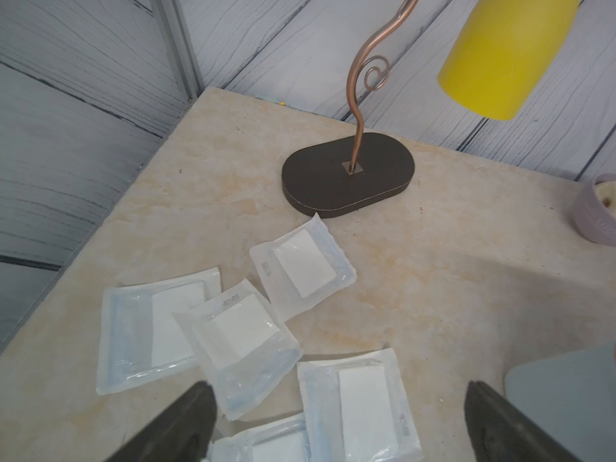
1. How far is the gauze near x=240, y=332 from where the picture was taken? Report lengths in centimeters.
26.9 centimeters
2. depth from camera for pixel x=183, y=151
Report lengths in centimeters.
40.2 centimeters
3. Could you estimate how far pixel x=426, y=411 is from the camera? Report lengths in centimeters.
24.5 centimeters
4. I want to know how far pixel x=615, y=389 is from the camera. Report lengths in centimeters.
16.4 centimeters
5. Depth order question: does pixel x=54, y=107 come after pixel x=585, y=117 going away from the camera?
no
